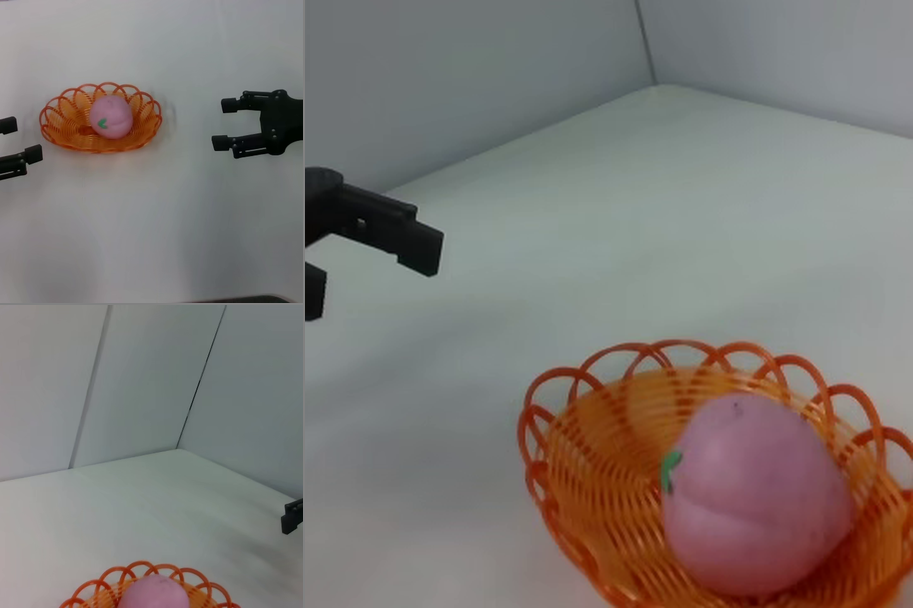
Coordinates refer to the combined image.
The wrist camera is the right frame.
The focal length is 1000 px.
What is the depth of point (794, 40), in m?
0.757
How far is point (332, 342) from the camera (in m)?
0.629
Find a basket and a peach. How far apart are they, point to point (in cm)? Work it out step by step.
Basket: at (588, 434), depth ≈ 41.4 cm
Peach: at (754, 493), depth ≈ 32.0 cm
Difference across the image ≈ 4.6 cm
Depth difference = 41.4 - 32.0 = 9.4 cm
Straight-line distance = sqrt(difference across the image^2 + depth difference^2) = sqrt(4.6^2 + 9.4^2) = 10.5 cm
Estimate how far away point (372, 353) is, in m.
0.596
